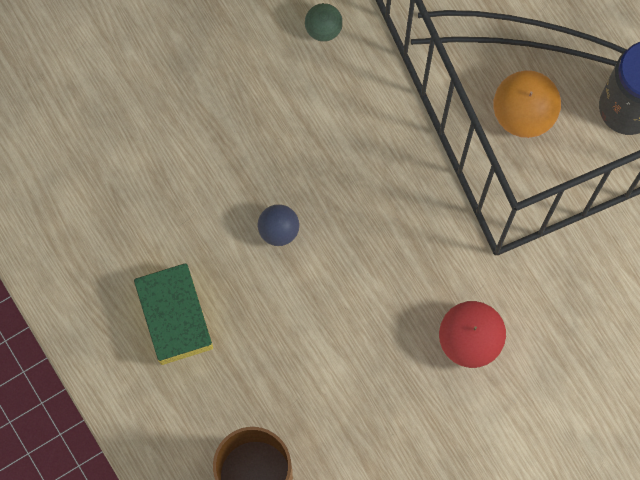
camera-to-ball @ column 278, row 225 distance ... 204 cm
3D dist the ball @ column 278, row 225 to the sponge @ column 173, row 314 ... 14 cm
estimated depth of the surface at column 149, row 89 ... 211 cm
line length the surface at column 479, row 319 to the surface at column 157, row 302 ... 32 cm
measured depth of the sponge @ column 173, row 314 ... 202 cm
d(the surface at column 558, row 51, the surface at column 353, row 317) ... 35 cm
